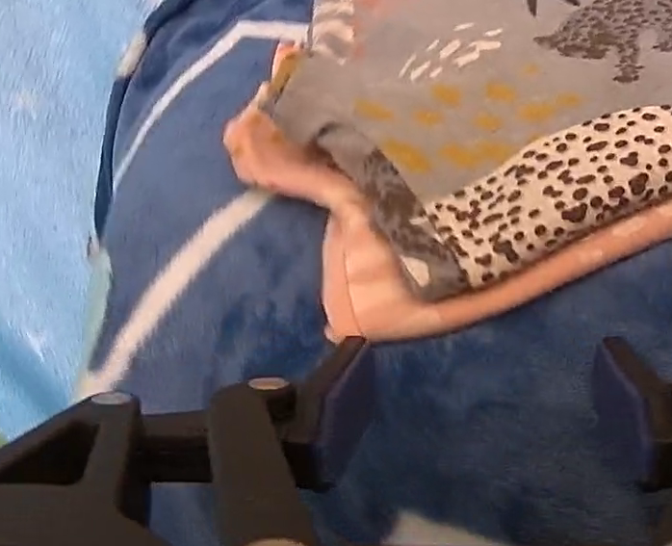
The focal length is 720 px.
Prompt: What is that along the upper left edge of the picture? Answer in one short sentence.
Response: It is a light blue, soft-looking fabric.

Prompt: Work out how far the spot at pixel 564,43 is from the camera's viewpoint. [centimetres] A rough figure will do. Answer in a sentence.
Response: Looking through the camera, the spot at pixel 564,43 is about 21 centimeters away.

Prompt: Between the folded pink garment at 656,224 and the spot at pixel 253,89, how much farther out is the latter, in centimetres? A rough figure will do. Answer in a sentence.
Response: Seen from the camera, the spot at pixel 253,89 lies further off than the folded pink garment at 656,224 by about 14 centimeters.

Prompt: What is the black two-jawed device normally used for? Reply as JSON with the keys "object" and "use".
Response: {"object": "gripper", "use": "grasping and holding things"}

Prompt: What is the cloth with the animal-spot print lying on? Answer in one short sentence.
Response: It is lying on a dark blue plush blanket with white lines.

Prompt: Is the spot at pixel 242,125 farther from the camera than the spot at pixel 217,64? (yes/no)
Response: no

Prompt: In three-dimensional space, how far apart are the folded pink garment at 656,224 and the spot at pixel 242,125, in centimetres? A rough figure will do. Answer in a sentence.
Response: The spot at pixel 242,125 lies at a distance from the folded pink garment at 656,224 of about 15 centimeters.

